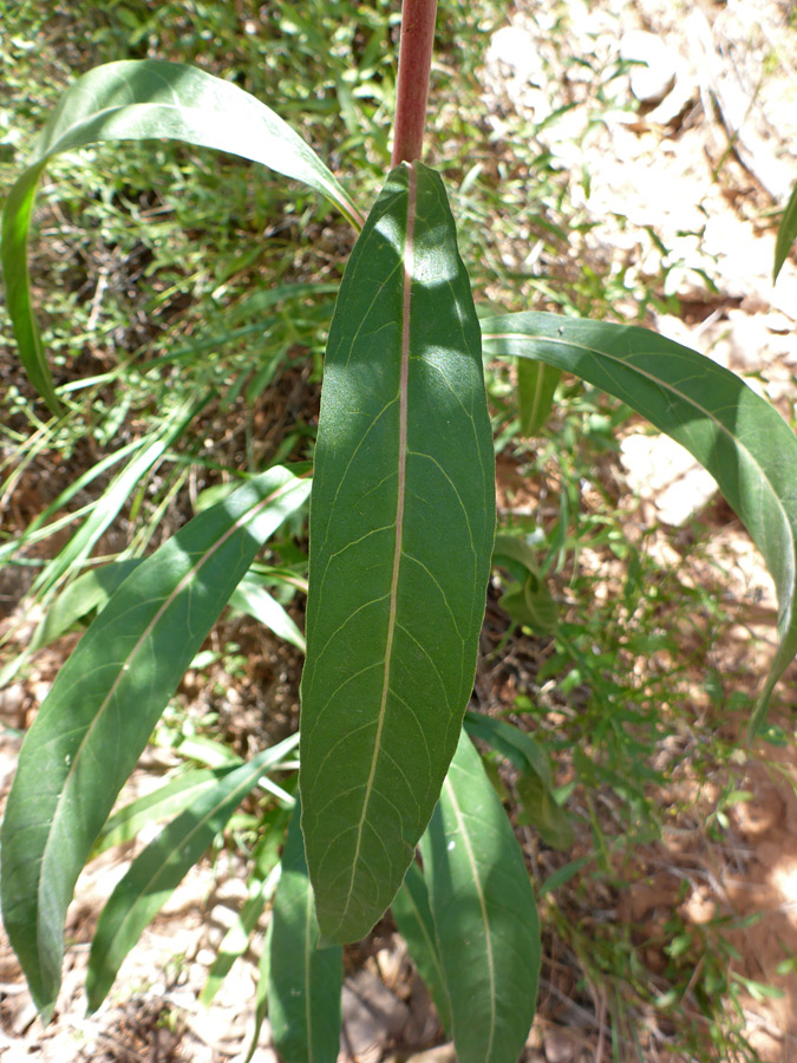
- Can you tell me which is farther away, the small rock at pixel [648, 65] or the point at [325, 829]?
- The small rock at pixel [648, 65], I'd say.
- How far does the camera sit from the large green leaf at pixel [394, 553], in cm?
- The large green leaf at pixel [394, 553] sits about 18.8 centimetres away.
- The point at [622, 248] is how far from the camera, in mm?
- The point at [622, 248] sits about 538 millimetres away.
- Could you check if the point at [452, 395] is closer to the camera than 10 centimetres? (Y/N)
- N
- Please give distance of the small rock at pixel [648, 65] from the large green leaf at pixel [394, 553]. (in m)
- Somewhere around 0.452 metres.
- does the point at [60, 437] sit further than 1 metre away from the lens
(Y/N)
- N
